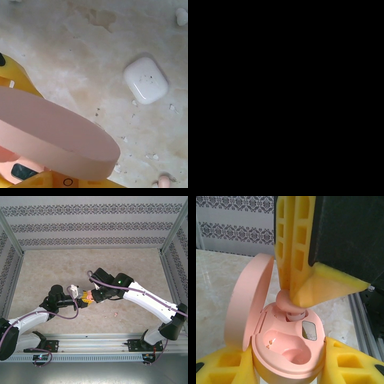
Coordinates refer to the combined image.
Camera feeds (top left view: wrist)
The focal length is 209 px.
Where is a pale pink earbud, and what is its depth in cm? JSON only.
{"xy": [70, 183], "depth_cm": 8.9}
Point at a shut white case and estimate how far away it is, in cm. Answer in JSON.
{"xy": [146, 80], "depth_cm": 27.2}
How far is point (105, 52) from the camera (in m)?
0.30
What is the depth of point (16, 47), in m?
0.32
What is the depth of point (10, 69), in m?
0.10
